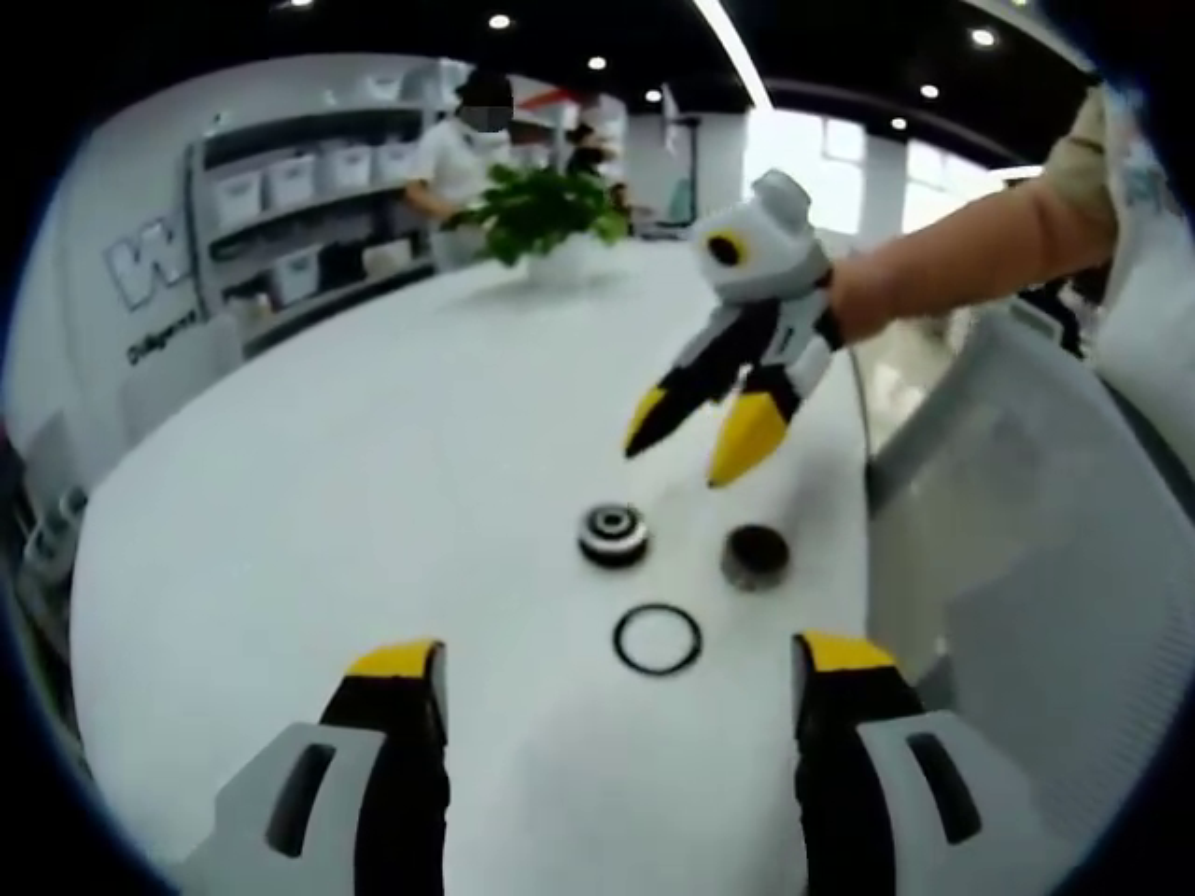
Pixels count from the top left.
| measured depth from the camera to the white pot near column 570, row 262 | 77.4 cm |
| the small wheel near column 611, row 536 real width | 4.1 cm |
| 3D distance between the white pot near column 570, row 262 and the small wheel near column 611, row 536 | 72.3 cm |
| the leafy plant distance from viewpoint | 67.4 cm |
